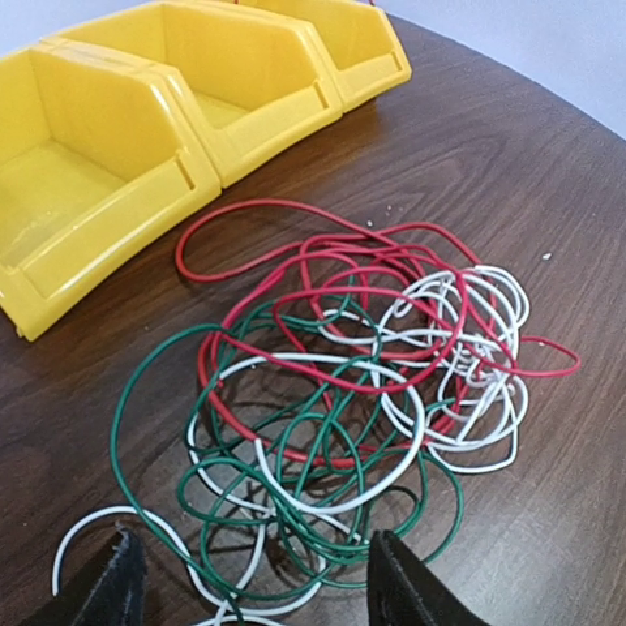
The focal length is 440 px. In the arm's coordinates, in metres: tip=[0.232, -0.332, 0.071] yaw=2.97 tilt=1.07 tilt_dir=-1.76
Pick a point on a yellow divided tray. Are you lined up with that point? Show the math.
Yellow divided tray: pixel (52, 162)
Going straight down, the gripper lands at: (249, 573)
Offset right in the image ~ -0.139 m
Offset up in the image ~ 0.236 m
Image right, in the arm's axes = (cos(yaw), sin(yaw)) = (cos(2.97), sin(2.97)) = (-0.985, 0.171)
Image up, in the arm's axes = (-sin(yaw), cos(yaw)) = (-0.171, -0.985)
Move = offset right * image right + offset up * image up = -0.139 * (-0.985, 0.171) + 0.236 * (-0.171, -0.985) = (0.097, -0.256) m
New position = tip + move = (0.232, -0.332) + (0.097, -0.256) = (0.329, -0.588) m
Distance to move = sqrt(0.097**2 + (-0.256)**2) = 0.274 m
Lined up (within 0.02 m)? 0.274 >= 0.02, so no
